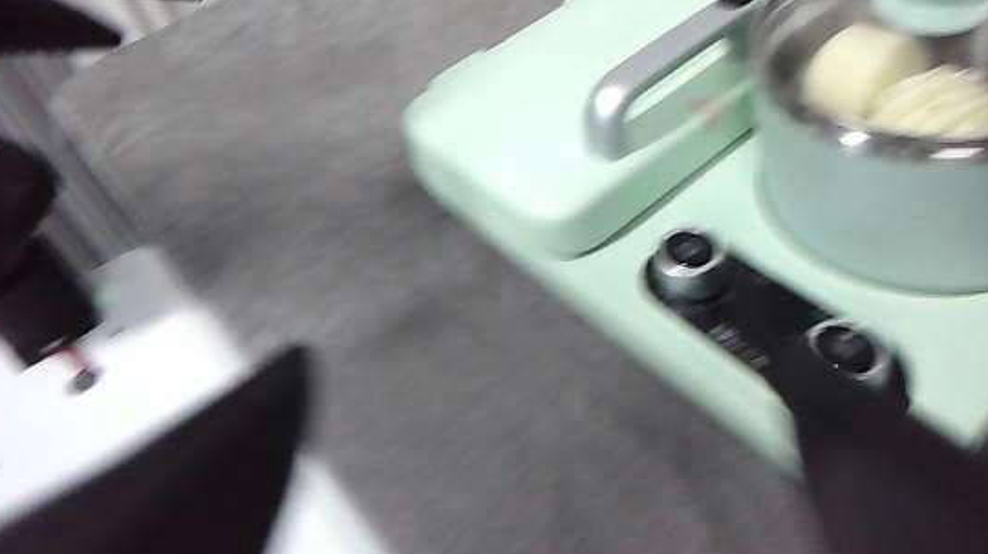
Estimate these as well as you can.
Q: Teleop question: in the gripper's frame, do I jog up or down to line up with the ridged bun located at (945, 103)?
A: Move the gripper down.
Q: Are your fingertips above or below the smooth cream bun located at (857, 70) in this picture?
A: The fingertips appear below the smooth cream bun located at (857, 70) in the picture.
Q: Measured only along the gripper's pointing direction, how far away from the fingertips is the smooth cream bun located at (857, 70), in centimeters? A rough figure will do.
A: About 28 centimeters along the axis.
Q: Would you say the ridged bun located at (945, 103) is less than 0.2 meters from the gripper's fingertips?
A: No.
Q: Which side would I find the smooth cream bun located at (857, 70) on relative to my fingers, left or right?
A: Right.
